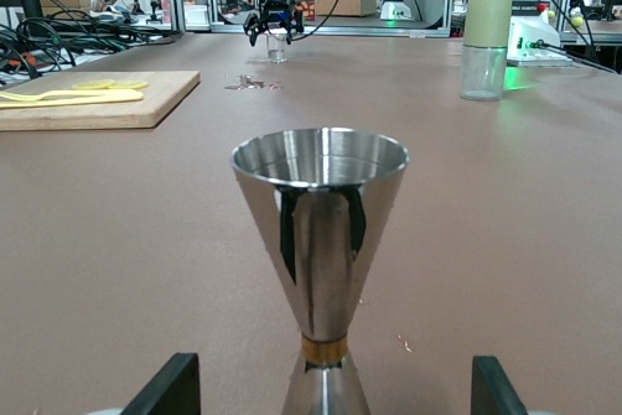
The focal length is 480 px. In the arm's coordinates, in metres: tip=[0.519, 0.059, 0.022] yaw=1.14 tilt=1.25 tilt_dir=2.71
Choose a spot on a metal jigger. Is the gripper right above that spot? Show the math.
Metal jigger: at (320, 187)
Where the gripper would land: (337, 365)
Offset right in the picture ≈ 0.000 m
Offset up in the picture ≈ -0.026 m (measured in the arm's xy plane; from this camera angle, the point appears above the landing spot)
Picture right, in the arm's axes = (cos(yaw), sin(yaw)) = (cos(1.14), sin(1.14)) = (0.418, 0.909)
Picture up, in the arm's axes = (-sin(yaw), cos(yaw)) = (-0.909, 0.418)
Move = offset right * picture right + offset up * picture up = 0.000 * (0.418, 0.909) + (-0.026) * (-0.909, 0.418) = (0.024, -0.011) m
Goal = tip + move = (0.519, 0.059) + (0.024, -0.011) = (0.543, 0.048) m
Distance to move = sqrt(0.024^2 + (-0.011)^2) = 0.026 m
Lined up (within 0.02 m)? 0.026 >= 0.02, so no
